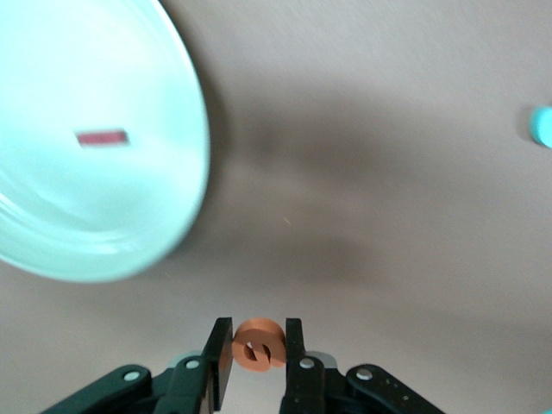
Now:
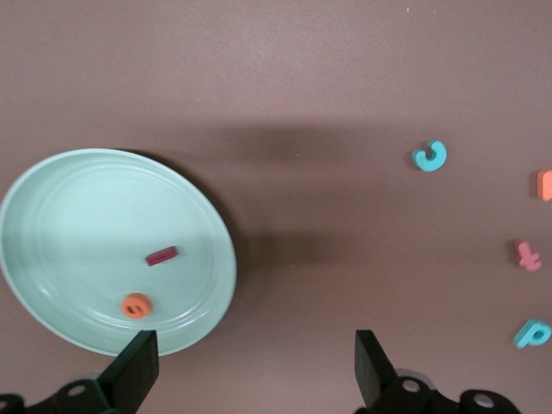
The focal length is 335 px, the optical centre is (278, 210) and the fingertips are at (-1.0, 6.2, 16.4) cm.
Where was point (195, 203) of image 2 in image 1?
[176, 71]
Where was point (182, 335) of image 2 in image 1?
[86, 261]
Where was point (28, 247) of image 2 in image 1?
out of view
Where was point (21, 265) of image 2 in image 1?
out of view
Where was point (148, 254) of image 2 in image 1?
[85, 129]
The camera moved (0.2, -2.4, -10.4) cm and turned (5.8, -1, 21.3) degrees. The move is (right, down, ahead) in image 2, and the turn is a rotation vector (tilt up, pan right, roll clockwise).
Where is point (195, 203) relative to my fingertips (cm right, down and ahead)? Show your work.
In image 1: (176, 71)
Lens distortion: small
Corrected for the turn = (176, 71) rotated by (-5.8, 1, -21.3) degrees = (149, 152)
Shift in y = 152 - 203 = -51 px
Pixels from centre = 152 - 210 = -58 px
Depth = (focal length × move down - pixels from centre × move ahead) / shift = (335 × (-2.4) - (-58) × (-10.4)) / (-51) = (-804 - 603.2) / (-51) = -1407.2 / (-51) = 27.6 cm
Right of the camera = (x - centre x) × depth / focal length = (195 - 278) × 27.6 / 335 = -6.8 cm
Down from the camera = (y - centre y) × depth / focal length = (203 - 210) × 27.6 / 335 = -0.6 cm
From the fingertips = (right, down, depth) - fingertips = (-6.8, -0.6, 27.6) - (-1.0, 6.2, 16.4) = (-5.8, -6.8, 11.2) cm
Is that point where the fingertips would close? no
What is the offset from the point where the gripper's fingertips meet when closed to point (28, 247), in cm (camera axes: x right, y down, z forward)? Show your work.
In image 1: out of view, so can't triangulate
Depth ≈ 28.5 cm
Right of the camera ≈ -21.6 cm
Down from the camera ≈ 3.2 cm
From the fingertips = (right, down, depth) - fingertips = (-21.6, 3.2, 28.5) - (-1.0, 6.2, 16.4) = (-20.6, -3.0, 12.1) cm
Is that point where the fingertips would close? no
